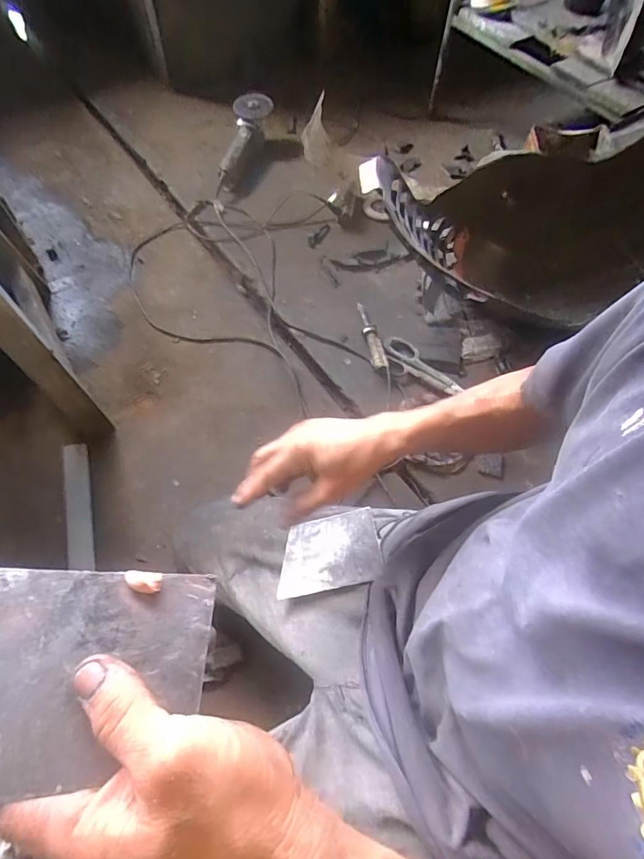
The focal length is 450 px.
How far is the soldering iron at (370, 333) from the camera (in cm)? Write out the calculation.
Edges: (360, 303), (382, 371)
Physical size parallel to the image plane ≈ 14.5 cm
Apparent size = √((382 - 360)² + (371 - 303)²) = 71 px
Distance = focal length · physical size / apparent size = 450 · 14.5 / 71 = 91.9 cm
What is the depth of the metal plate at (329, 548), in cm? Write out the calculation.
Edges: (282, 563), (380, 542)
Physical size parallel to the image plane ≈ 11.2 cm
Apparent size = √((380 - 282)² + (563 - 542)²) = 100 px
Distance = focal length · physical size / apparent size = 450 · 11.2 / 100 = 50.4 cm
